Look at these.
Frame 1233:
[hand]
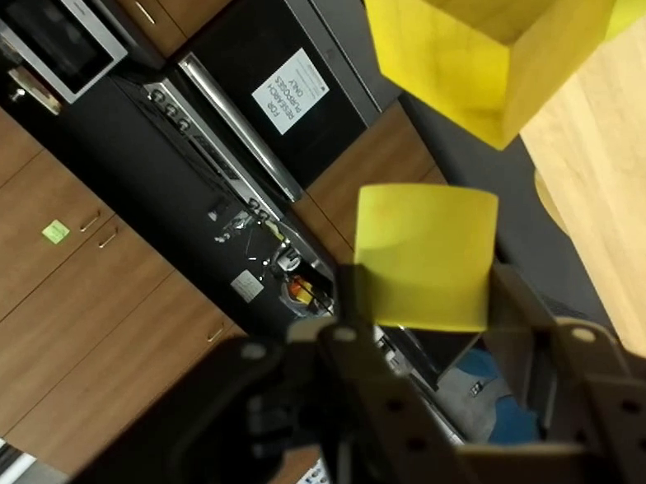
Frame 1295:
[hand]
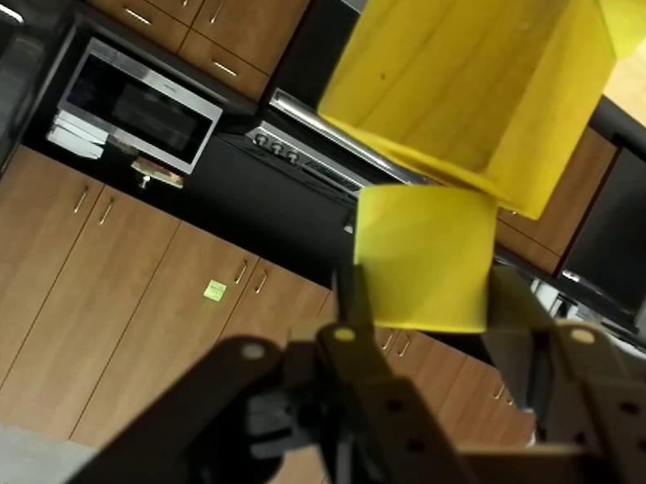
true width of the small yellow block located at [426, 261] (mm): 36
